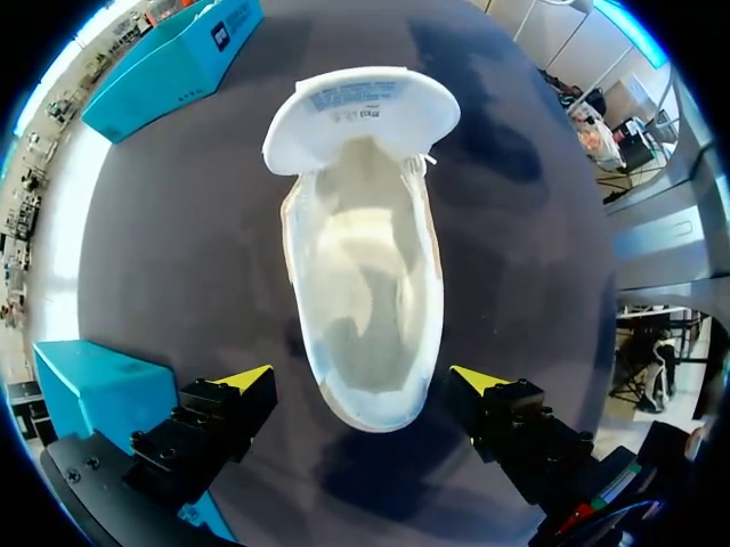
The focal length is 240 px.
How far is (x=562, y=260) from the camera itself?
22.6cm

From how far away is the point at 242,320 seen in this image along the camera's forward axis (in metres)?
0.213

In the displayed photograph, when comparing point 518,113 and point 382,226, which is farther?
point 518,113

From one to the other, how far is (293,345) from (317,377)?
0.104 metres

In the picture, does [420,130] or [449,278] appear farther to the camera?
[449,278]

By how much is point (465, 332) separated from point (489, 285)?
5.4 centimetres

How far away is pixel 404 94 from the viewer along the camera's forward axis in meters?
0.064

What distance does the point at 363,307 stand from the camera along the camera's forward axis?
21.1cm

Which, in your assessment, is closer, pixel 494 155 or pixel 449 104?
pixel 449 104

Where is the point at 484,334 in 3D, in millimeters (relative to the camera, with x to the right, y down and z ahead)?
(121, 56, 216)

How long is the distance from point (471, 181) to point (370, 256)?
145 mm

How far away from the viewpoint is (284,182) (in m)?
0.228

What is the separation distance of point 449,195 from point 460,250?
59 millimetres

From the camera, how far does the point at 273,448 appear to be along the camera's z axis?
0.656 ft

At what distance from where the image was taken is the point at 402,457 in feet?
0.662

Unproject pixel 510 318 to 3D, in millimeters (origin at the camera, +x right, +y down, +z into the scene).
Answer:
(155, 42, 218)

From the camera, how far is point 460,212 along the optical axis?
0.227 metres

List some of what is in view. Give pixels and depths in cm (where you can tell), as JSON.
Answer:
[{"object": "shoe", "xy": [365, 286], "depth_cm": 21.2}, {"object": "tongue", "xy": [359, 108]}]
